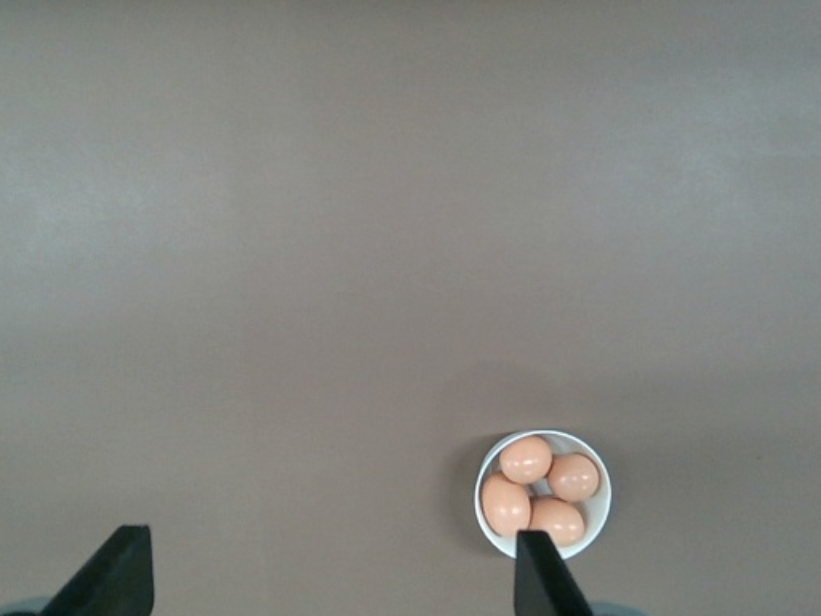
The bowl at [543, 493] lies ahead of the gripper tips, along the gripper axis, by 37.4 centimeters.
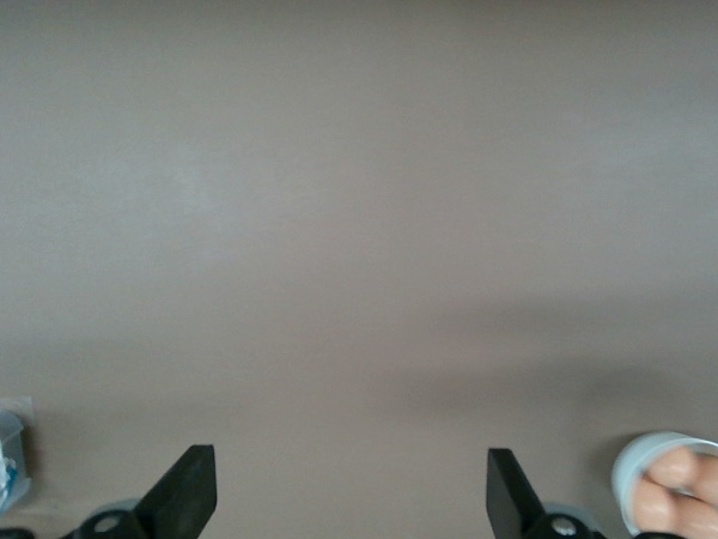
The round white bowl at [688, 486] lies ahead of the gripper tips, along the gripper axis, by 24.9 centimeters.
